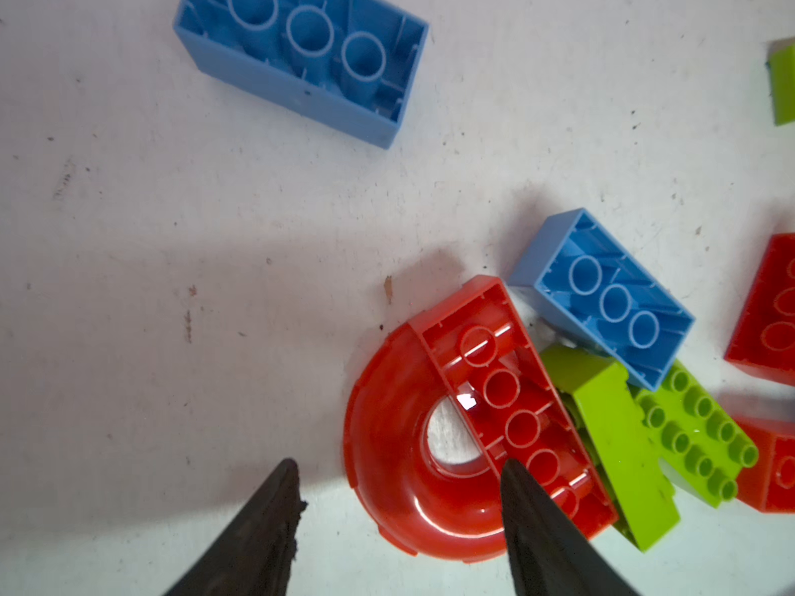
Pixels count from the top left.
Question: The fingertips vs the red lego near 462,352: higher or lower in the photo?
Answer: Lower

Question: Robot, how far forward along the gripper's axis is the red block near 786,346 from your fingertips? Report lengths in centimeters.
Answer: 5.7 cm

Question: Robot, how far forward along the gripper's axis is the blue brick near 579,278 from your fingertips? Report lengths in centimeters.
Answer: 5.0 cm

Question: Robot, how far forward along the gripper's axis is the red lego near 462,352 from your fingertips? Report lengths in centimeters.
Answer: 2.9 cm

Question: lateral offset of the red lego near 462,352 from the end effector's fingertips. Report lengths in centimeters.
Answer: 2.2 cm right

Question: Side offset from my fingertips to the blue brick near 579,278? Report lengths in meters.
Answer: 0.067 m right

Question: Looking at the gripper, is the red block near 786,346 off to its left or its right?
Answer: Right

